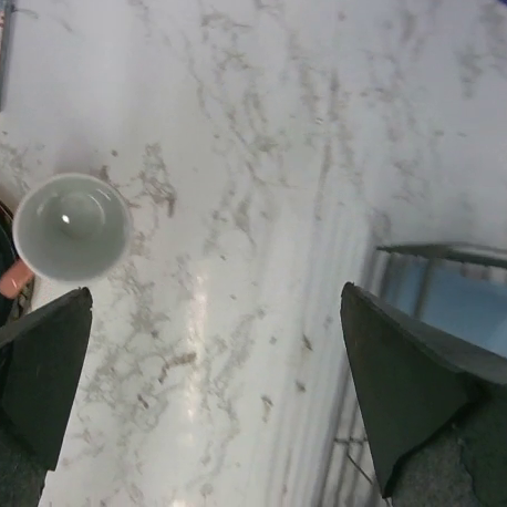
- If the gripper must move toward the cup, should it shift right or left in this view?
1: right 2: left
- 2: left
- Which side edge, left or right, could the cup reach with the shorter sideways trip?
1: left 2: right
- 1: left
